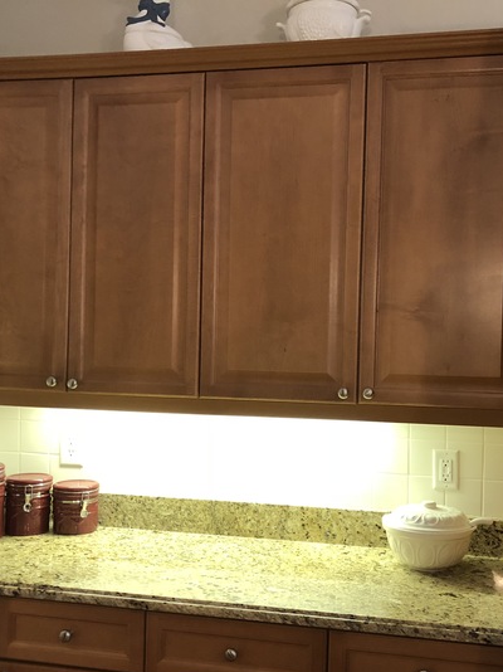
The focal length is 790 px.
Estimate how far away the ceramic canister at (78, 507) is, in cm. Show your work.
Endpoints: (75, 479), (75, 535)
Actual size ≈ 18.2 cm
Size in the image = 535 - 479 = 56 px
Depth = focal length * actual size / size in the image = 790 * 18.2 / 56 = 256.8 cm
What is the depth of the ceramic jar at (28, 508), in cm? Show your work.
Endpoints: (28, 473), (28, 536)
Actual size ≈ 20.2 cm
Size in the image = 536 - 473 = 63 px
Depth = focal length * actual size / size in the image = 790 * 20.2 / 63 = 253.3 cm
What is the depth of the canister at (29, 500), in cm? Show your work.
Endpoints: (29, 473), (28, 536)
Actual size ≈ 20.2 cm
Size in the image = sqrt((29 - 28)^2 + (536 - 473)^2) = 63 px
Depth = focal length * actual size / size in the image = 790 * 20.2 / 63 = 253.3 cm
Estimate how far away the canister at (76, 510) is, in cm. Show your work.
Endpoints: (76, 479), (76, 535)
Actual size ≈ 18.0 cm
Size in the image = 535 - 479 = 56 px
Depth = focal length * actual size / size in the image = 790 * 18.0 / 56 = 253.9 cm
